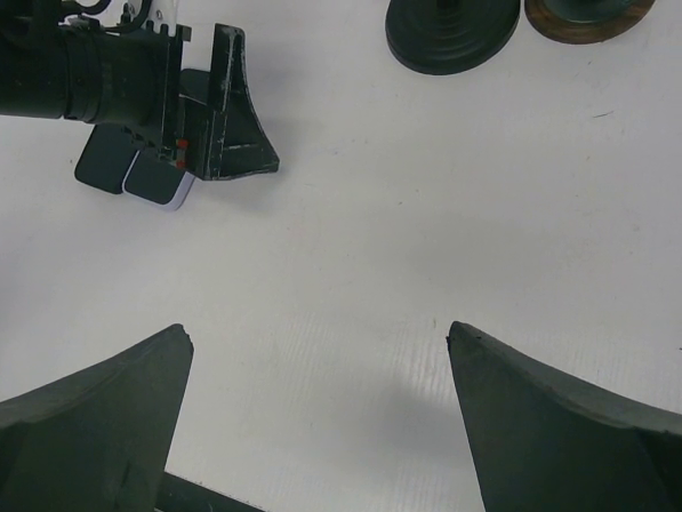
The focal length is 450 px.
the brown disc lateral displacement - Right 19.1 cm
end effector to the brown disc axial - 29.0 cm
